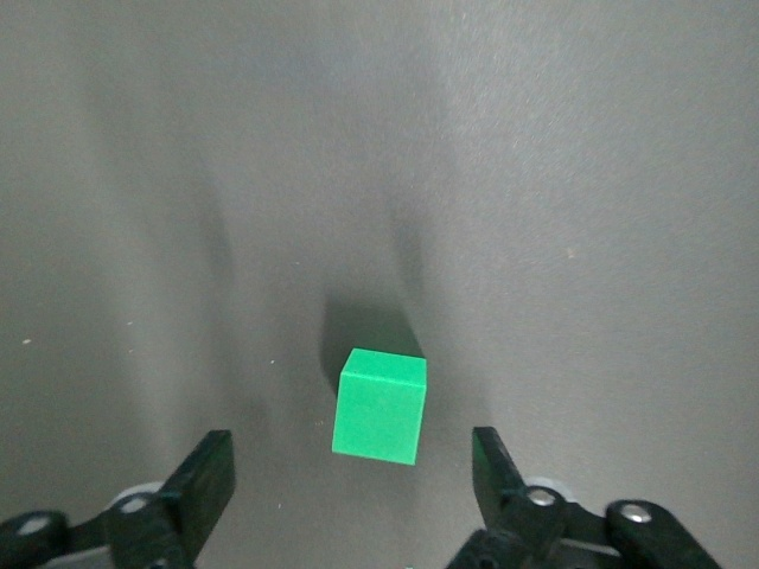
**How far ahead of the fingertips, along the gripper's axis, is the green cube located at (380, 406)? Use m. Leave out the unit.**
0.022

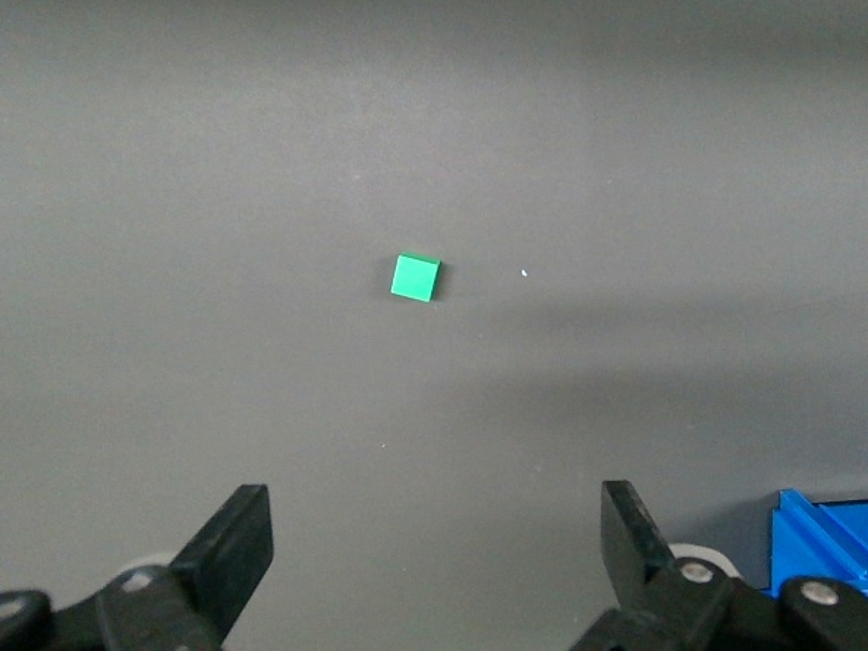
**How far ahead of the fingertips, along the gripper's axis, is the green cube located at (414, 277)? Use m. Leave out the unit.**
0.353

